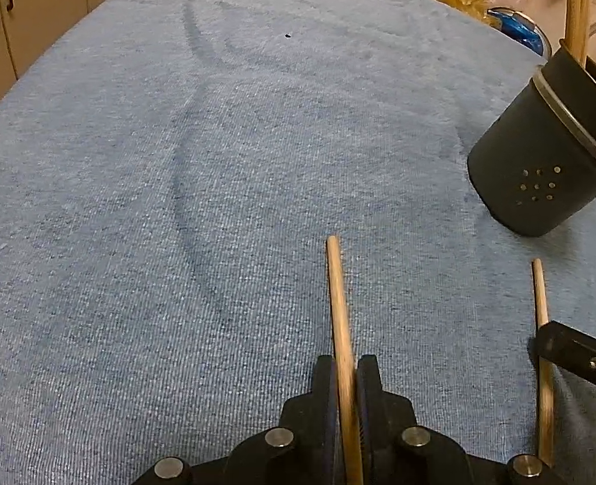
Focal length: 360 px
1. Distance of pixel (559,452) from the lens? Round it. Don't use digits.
twelve centimetres
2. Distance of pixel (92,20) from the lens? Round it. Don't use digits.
twenty-two centimetres
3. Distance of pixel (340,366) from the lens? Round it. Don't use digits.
twelve centimetres
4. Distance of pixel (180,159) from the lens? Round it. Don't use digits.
sixteen centimetres
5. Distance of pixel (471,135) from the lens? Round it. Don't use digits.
twenty-two centimetres
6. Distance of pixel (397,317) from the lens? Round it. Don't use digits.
fourteen centimetres
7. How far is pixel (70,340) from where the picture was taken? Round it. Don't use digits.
eleven centimetres
